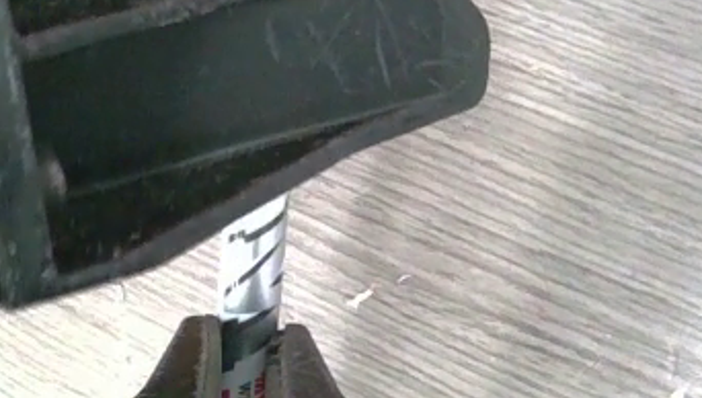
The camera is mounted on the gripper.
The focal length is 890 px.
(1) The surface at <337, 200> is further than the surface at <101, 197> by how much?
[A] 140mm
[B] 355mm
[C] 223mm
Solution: A
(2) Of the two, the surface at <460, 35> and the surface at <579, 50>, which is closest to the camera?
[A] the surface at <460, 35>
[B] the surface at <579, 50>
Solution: A
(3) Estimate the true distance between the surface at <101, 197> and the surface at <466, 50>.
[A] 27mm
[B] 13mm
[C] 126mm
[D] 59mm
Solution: D
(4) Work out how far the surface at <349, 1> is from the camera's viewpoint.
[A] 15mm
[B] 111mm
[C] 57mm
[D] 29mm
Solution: B
